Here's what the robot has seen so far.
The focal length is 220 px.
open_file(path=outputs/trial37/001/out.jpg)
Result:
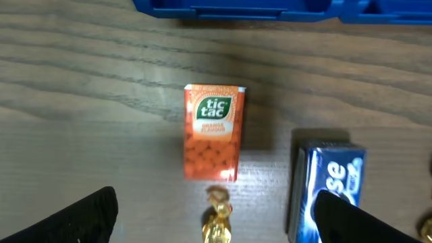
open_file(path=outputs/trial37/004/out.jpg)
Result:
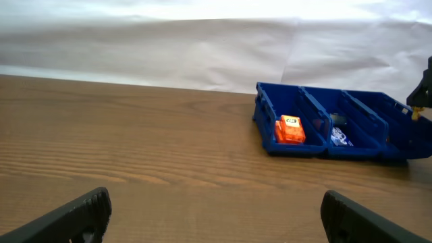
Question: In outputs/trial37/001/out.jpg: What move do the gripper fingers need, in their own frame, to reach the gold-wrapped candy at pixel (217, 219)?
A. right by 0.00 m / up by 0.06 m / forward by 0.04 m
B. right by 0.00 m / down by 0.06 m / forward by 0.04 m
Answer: B

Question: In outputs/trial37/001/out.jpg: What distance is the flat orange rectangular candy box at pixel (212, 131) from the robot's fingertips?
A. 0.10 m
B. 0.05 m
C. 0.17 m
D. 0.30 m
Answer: B

